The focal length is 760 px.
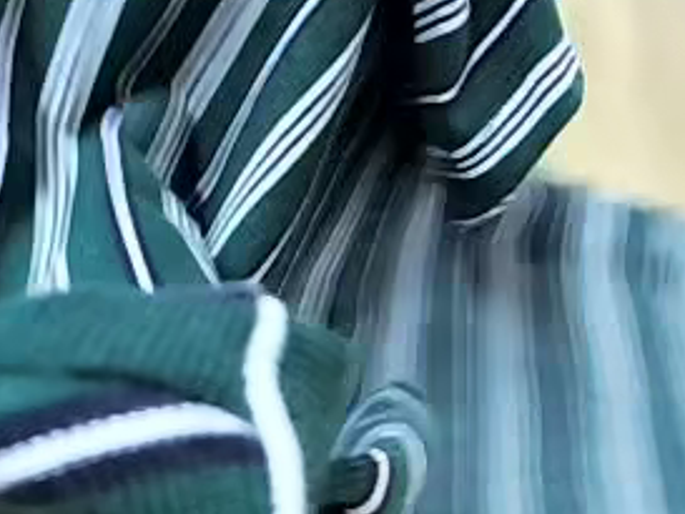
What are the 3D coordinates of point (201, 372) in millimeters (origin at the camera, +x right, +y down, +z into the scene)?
(-11, 9, 57)

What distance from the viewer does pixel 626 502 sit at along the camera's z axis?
0.728ft

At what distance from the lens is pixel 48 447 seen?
0.052m

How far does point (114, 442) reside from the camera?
2.04 inches

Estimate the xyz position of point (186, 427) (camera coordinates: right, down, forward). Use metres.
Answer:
(-0.011, 0.012, 0.053)

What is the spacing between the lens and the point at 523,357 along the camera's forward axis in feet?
0.851

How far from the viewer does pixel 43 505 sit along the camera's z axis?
0.052 m

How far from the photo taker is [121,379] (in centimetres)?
5.5

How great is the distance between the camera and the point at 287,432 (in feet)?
0.191

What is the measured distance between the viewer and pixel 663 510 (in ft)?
0.726

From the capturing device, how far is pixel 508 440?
233 millimetres
